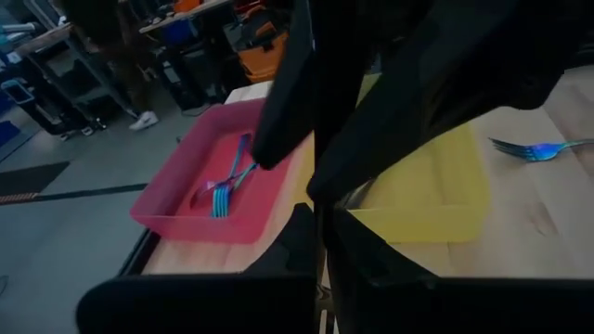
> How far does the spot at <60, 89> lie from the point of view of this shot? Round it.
305 cm
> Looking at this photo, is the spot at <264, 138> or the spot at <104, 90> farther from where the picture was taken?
The spot at <104, 90>
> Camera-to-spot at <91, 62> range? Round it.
286 cm
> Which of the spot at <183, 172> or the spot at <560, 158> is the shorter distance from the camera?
The spot at <560, 158>
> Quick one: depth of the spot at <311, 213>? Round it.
10 cm
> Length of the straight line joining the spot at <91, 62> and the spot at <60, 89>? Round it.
53 cm
